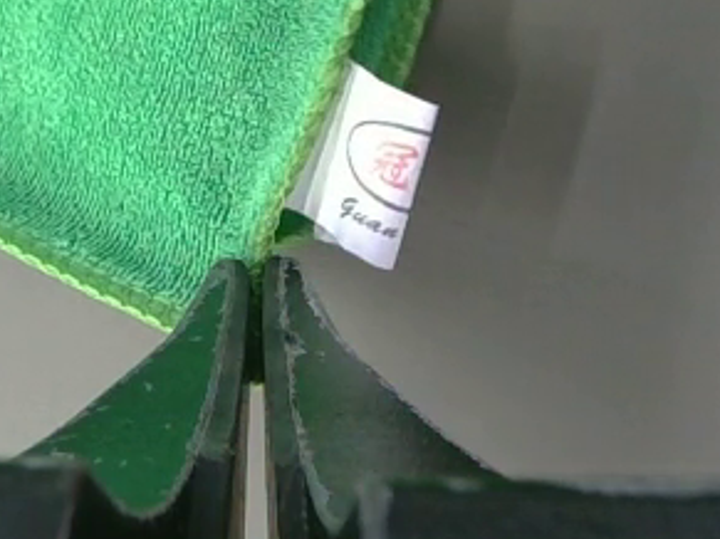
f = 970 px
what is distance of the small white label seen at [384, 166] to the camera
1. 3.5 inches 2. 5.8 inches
2.
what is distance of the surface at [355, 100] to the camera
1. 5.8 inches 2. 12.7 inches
1.
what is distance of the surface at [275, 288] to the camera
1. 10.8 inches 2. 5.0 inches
2.
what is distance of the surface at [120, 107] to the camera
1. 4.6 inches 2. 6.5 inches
2.
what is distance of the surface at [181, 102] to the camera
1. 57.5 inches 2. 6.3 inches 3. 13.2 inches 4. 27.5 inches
2.
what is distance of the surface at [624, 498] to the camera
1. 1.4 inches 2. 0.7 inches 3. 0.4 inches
1.
